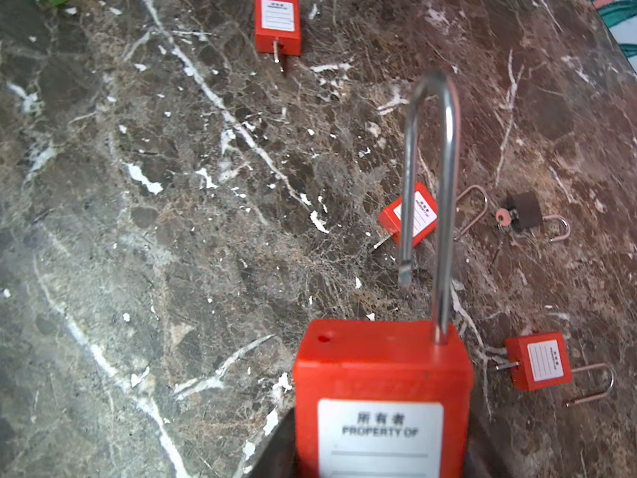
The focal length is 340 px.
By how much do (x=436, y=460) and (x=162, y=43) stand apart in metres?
0.353

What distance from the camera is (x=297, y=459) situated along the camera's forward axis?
0.078 metres

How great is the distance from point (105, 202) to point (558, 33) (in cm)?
50.7

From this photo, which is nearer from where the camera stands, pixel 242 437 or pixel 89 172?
pixel 242 437

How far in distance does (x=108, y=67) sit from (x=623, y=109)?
541 mm

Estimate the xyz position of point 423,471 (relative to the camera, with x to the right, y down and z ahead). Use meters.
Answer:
(0.024, 0.048, 0.073)

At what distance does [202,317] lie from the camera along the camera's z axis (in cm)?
26.5

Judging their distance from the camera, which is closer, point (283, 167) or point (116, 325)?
point (116, 325)

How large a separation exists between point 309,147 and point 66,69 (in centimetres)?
19.4

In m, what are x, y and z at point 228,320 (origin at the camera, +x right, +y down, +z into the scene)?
(-0.063, 0.056, 0.265)

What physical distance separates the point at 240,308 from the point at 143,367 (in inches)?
2.72

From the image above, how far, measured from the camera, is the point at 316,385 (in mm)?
73

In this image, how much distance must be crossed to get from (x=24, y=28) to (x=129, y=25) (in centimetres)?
7.1

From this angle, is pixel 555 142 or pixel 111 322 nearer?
pixel 111 322

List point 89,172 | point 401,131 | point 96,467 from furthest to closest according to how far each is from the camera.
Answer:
point 401,131, point 89,172, point 96,467

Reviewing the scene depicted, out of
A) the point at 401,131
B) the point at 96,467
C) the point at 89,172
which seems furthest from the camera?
the point at 401,131

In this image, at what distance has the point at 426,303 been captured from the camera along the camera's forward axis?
28.0 centimetres

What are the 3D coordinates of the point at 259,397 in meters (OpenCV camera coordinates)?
(-0.039, 0.105, 0.254)

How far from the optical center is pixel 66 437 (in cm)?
24.3

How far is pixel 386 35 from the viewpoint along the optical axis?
0.342 m

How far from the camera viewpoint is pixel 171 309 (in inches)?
10.41

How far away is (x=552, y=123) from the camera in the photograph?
0.338m

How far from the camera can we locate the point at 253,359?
26.0cm
